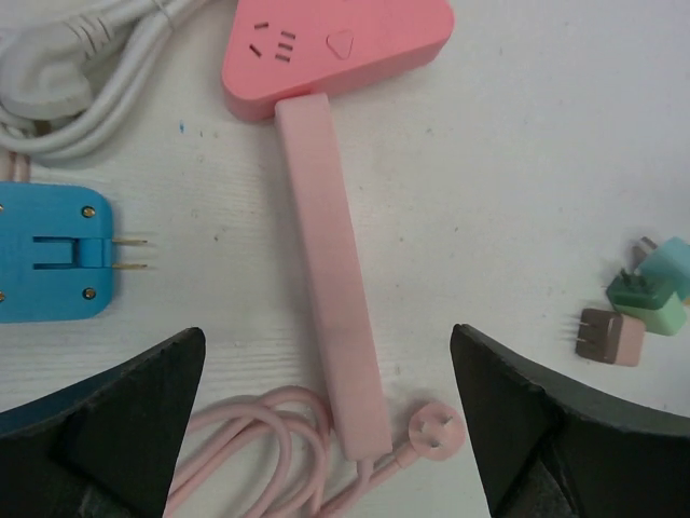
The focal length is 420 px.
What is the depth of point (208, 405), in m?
0.239
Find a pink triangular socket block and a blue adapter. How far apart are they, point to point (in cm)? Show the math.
Pink triangular socket block: pixel (333, 44), depth ≈ 21.8 cm
Blue adapter: pixel (54, 254), depth ≈ 19.5 cm
Offset in the image plane ≈ 17.0 cm
Depth offset = 21.8 − 19.5 = 2.3 cm
Straight-line distance = √(offset in the image plane² + depth offset²) = √(17.0² + 2.3²) = 17.2 cm
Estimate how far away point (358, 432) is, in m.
0.230
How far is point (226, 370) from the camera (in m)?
0.242
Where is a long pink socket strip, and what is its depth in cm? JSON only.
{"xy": [329, 281], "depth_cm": 22.5}
